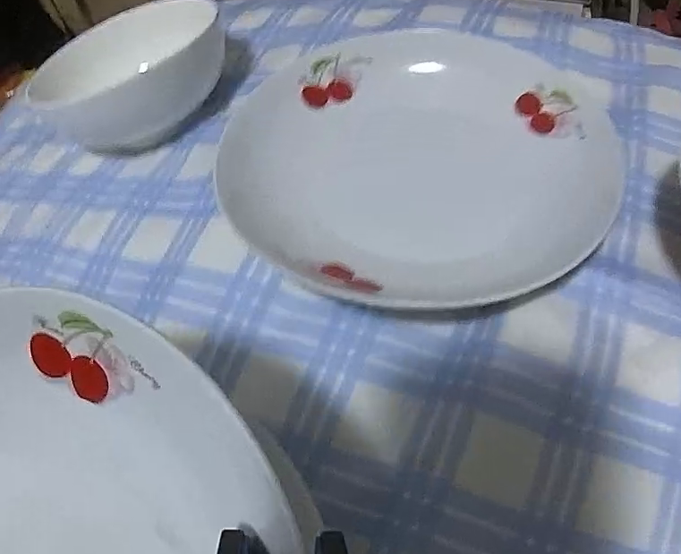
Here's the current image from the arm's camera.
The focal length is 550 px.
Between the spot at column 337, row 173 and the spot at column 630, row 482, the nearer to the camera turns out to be the spot at column 630, row 482.
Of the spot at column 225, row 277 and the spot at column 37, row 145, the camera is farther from the spot at column 37, row 145.
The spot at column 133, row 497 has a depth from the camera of 0.13 metres.
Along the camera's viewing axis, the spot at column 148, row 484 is 0.13 metres out.
